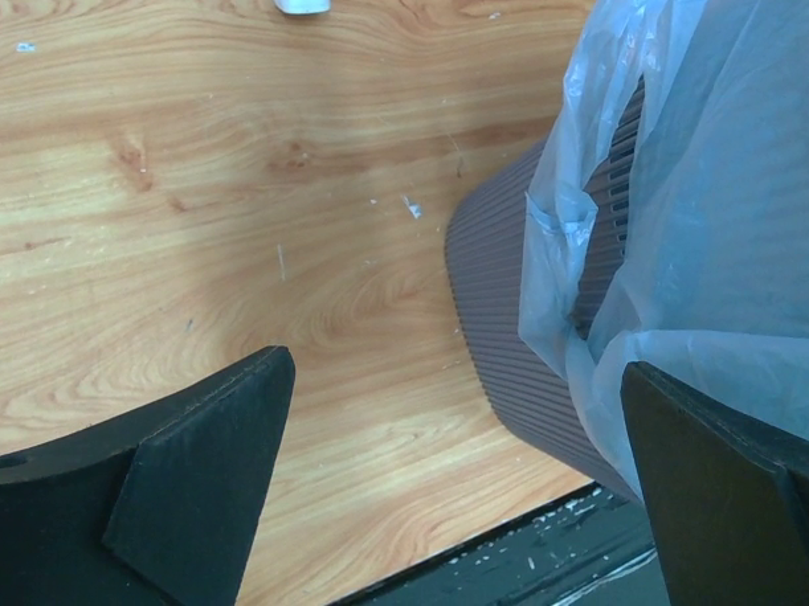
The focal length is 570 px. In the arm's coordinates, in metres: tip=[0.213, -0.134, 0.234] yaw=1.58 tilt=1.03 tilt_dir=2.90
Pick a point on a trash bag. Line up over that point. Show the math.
Trash bag: at (808, 291)
Where the gripper would land: (323, 357)
Gap right in the picture ≈ 0.074 m
Gap up in the picture ≈ 0.019 m
Picture right, in the arm's axes = (cos(yaw), sin(yaw)) = (cos(1.58), sin(1.58)) = (-0.009, 1.000)
Picture up, in the arm's axes = (-sin(yaw), cos(yaw)) = (-1.000, -0.009)
Move = gap right · picture right + gap up · picture up = 0.074 · (-0.009, 1.000) + 0.019 · (-1.000, -0.009) = (-0.020, 0.074) m
Target = tip + move = (0.213, -0.134) + (-0.020, 0.074) = (0.193, -0.060) m
Distance to move = √((-0.020)² + 0.074²) = 0.077 m
Lined up before the move (within 0.02 m)? 0.077 ≥ 0.02, so no
